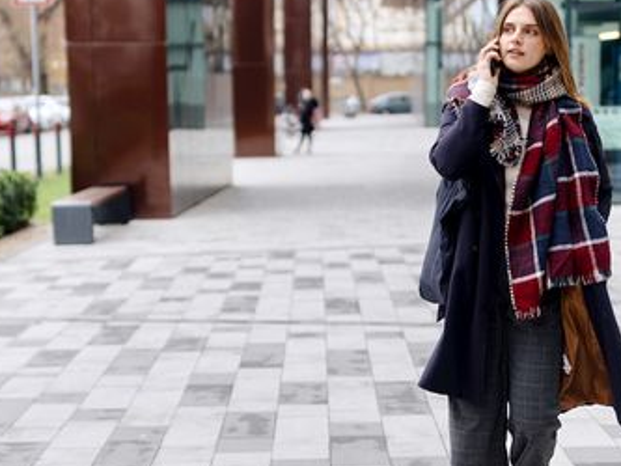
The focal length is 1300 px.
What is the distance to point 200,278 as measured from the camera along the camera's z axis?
416 inches

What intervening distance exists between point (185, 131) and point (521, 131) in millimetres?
12975

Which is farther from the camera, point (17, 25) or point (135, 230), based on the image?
point (17, 25)

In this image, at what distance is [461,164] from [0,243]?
10501mm

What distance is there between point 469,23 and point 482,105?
30.4 m

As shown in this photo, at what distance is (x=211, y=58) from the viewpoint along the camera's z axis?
19.5 meters

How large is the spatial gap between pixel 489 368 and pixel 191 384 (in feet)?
10.8

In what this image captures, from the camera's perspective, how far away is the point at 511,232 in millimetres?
3804

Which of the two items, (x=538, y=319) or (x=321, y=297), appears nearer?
(x=538, y=319)

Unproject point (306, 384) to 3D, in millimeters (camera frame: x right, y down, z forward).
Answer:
(-19, 801, 6859)

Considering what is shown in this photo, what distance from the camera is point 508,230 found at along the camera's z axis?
3.81 meters

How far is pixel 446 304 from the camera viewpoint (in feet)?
12.6

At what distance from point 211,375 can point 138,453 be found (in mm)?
1504

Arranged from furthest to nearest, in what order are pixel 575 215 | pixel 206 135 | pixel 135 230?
pixel 206 135 > pixel 135 230 > pixel 575 215

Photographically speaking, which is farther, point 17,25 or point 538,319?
point 17,25

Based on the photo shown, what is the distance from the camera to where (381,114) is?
66094mm

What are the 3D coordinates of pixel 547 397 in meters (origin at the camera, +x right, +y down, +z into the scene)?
(0.70, 0.49, 3.83)

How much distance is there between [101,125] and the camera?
14.9 metres

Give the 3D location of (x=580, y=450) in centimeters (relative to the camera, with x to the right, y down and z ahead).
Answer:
(116, 93, 554)

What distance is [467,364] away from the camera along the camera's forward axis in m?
3.78

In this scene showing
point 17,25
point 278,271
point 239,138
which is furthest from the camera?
point 17,25

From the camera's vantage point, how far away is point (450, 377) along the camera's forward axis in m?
3.77

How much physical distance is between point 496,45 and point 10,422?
340 centimetres
